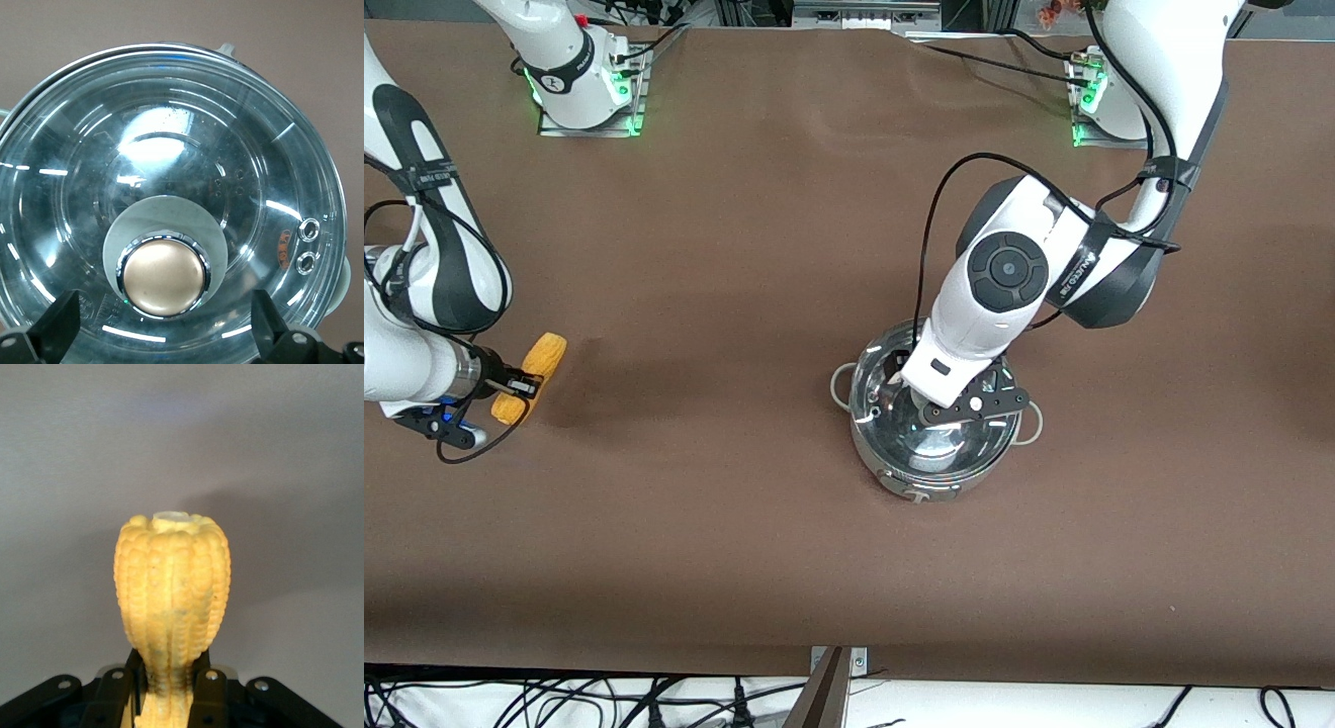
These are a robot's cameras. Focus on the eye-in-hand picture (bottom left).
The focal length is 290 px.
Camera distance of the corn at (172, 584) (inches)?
4.6 in.
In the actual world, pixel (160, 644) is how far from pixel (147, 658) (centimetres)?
1.2 cm.
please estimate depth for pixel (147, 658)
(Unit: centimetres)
13.1 cm.
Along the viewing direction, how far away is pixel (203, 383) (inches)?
6.5 in.
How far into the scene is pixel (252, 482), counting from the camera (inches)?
7.2 in.
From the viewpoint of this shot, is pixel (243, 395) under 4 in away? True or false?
False.
